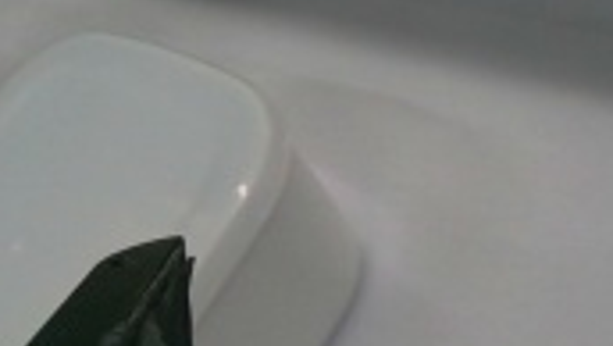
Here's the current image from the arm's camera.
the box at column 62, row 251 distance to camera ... 0.185 metres
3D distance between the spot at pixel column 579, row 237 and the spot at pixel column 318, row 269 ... 0.067 metres
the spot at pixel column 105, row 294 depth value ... 0.086 metres
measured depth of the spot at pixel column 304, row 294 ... 0.195 metres
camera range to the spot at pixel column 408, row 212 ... 0.224 metres
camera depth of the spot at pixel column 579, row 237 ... 0.194 metres
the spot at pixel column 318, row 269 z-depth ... 0.200 metres
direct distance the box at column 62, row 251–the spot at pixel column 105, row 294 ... 0.105 metres
